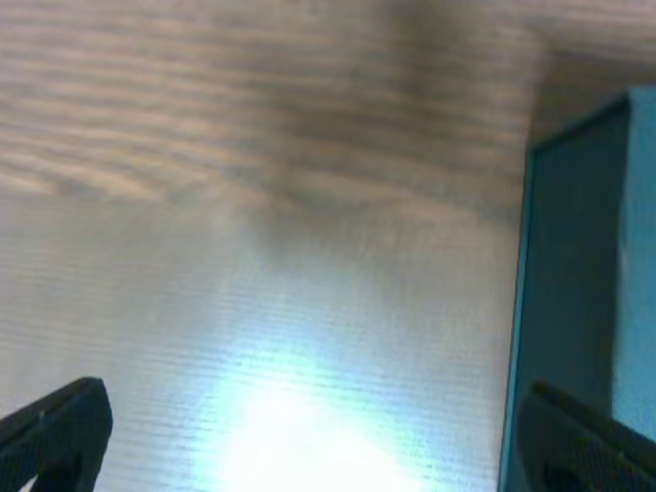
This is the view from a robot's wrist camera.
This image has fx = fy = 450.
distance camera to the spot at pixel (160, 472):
22.9 centimeters
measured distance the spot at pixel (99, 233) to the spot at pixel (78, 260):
1.9 centimeters
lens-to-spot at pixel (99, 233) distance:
23.2 centimeters
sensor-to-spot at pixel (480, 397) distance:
22.7 centimeters
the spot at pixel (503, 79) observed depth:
22.9 centimeters
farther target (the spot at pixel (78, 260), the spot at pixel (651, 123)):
The spot at pixel (78, 260)
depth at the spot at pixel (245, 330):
22.9 centimeters
